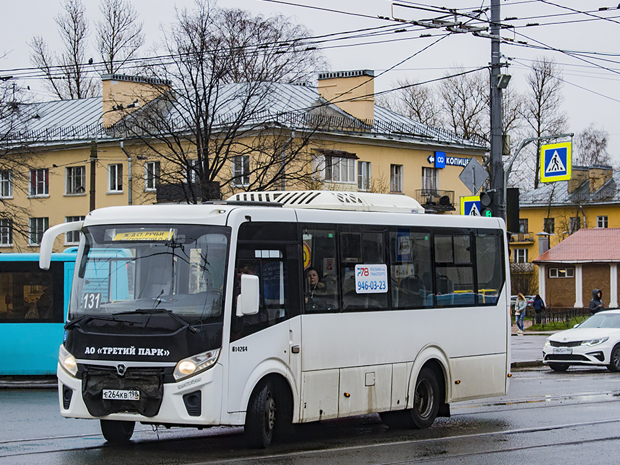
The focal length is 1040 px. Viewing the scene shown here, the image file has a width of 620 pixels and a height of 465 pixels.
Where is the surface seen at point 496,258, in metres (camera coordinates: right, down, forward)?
(2.60, 0.36, 14.63)

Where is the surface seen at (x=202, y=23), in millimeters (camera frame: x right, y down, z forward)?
(-3910, -7617, 37923)

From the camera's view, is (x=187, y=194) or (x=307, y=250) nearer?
(x=307, y=250)

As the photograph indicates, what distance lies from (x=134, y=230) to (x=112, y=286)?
2.10ft

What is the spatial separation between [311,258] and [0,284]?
938cm

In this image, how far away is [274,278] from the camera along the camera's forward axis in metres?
11.3

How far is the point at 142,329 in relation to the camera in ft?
34.0

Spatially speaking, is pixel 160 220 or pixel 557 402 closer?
pixel 160 220

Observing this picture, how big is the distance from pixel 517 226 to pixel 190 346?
1189cm

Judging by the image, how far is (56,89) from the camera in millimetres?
66562

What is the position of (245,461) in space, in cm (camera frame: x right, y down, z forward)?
(-63, 223, 1014)

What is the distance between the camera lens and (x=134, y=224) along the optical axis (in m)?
11.0

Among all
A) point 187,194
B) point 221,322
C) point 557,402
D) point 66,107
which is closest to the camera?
point 221,322

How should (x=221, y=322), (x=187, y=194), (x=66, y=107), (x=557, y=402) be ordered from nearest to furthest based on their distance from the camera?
(x=221, y=322) < (x=557, y=402) < (x=187, y=194) < (x=66, y=107)

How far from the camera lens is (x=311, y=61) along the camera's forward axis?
40930 millimetres

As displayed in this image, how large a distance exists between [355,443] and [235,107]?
136ft

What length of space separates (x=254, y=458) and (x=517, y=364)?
16.0 meters

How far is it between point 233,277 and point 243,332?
58 centimetres

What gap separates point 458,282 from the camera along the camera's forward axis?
13.9 metres

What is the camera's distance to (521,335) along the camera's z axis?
3997 centimetres

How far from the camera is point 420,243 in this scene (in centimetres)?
1335

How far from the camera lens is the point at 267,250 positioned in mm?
11225

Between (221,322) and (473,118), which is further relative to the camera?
(473,118)
